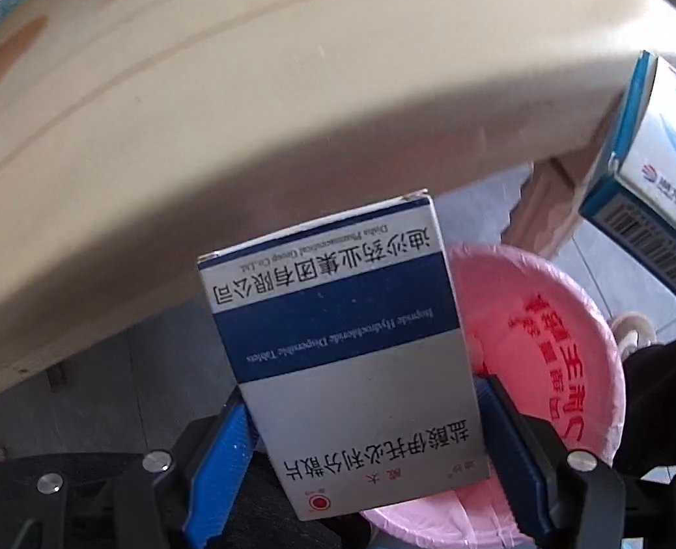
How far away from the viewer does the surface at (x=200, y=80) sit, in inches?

I'd estimate 7.4 in.

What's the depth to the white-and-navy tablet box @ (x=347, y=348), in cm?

The white-and-navy tablet box @ (x=347, y=348) sits about 9.7 cm away.

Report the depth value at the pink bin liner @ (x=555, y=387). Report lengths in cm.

Approximately 36.4 cm.

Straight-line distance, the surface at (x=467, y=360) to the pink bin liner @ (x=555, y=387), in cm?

Close to 34.4 cm.

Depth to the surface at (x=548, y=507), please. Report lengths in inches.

2.4 in.

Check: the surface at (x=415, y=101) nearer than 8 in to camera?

yes

